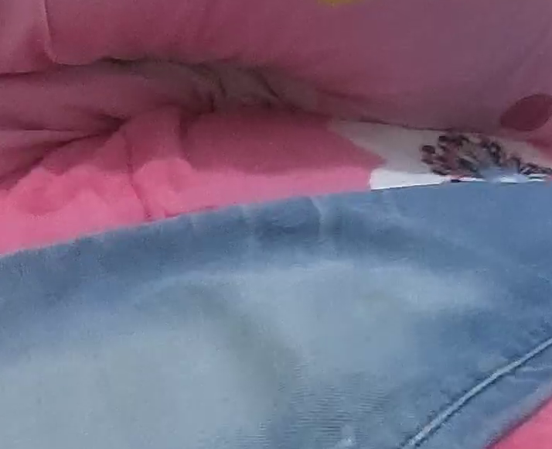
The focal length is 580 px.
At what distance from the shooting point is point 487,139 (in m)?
0.43

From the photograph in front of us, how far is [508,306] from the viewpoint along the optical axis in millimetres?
223

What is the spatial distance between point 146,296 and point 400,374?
0.10m

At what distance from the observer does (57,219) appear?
10.38 inches

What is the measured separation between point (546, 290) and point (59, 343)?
0.20m

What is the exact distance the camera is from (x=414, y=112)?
0.40 meters

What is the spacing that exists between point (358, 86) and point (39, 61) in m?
0.20

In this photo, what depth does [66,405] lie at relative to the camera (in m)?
0.16

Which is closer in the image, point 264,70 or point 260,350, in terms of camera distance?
point 260,350

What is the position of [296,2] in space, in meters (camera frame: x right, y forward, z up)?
(0.007, 0.301, 0.122)

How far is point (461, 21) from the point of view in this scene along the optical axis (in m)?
0.33

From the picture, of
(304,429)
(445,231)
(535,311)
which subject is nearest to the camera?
(304,429)

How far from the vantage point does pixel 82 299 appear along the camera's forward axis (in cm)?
19.8

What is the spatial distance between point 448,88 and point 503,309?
20.1 cm

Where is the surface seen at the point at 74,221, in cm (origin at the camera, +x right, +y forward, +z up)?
(-9.5, 26.3, 0.5)

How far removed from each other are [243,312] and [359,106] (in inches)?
8.91

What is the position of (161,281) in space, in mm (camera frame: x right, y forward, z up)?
(-43, 213, -20)

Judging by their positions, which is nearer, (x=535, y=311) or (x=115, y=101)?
(x=535, y=311)

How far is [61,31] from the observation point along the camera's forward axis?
0.899 feet

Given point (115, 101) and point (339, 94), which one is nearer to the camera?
point (115, 101)

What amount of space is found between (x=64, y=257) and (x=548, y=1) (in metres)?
0.32

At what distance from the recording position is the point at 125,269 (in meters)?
0.21

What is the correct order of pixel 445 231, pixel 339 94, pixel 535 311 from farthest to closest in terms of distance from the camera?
pixel 339 94 > pixel 445 231 > pixel 535 311
